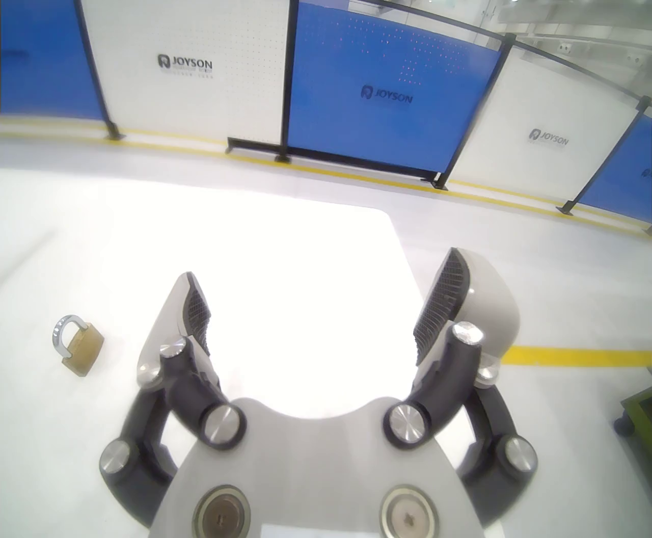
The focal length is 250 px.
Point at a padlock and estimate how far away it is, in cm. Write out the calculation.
Pixel: (76, 345)
Edge pixels: (63, 363), (87, 323)
Size in the image = sqrt((87 - 63)^2 + (363 - 323)^2) = 47 px
True size: about 4.2 cm
Depth = focal length * true size / size in the image = 250 * 4.2 / 47 = 22.3 cm
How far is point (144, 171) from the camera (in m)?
1.72
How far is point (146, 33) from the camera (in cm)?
154.5
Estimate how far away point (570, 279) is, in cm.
162.3
